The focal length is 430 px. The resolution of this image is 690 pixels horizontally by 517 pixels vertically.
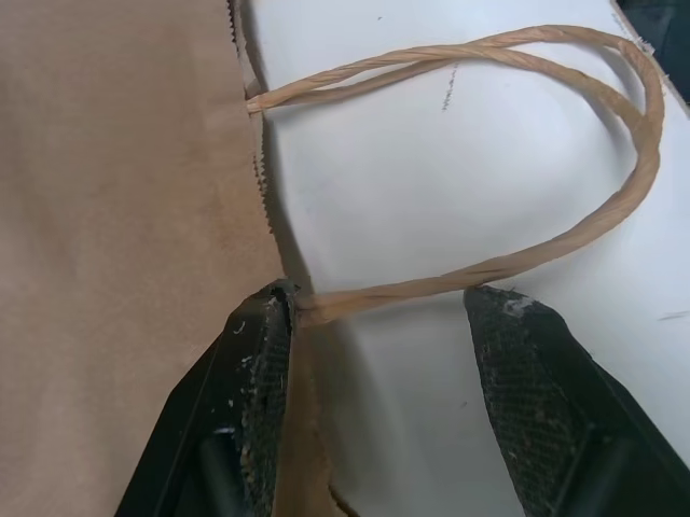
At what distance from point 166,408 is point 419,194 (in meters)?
0.083

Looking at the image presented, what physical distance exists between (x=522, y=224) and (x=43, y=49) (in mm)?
155

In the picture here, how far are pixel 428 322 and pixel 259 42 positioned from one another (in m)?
0.108

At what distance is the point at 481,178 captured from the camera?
0.113 metres

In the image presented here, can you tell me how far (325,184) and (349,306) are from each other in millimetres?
40

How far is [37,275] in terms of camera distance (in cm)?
11.9

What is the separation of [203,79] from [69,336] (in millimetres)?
83

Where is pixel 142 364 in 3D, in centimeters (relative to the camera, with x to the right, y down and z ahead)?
(-5.3, 2.8, 11.1)

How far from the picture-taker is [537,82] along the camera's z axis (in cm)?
11.1

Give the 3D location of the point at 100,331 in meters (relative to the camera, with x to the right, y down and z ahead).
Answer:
(-0.066, 0.019, 0.114)

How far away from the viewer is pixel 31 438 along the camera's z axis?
0.109 metres

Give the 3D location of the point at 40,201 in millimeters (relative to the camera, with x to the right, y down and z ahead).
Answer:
(-91, -17, 126)

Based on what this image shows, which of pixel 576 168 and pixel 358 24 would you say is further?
pixel 358 24

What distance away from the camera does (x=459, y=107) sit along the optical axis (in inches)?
4.67

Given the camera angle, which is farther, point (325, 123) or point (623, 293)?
point (325, 123)

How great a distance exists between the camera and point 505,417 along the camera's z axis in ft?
0.275

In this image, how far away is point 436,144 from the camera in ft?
0.394

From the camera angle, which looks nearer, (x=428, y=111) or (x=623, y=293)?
(x=623, y=293)

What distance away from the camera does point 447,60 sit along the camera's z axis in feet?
0.398

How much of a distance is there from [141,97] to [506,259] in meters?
0.119

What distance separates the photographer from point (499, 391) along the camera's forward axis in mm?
86
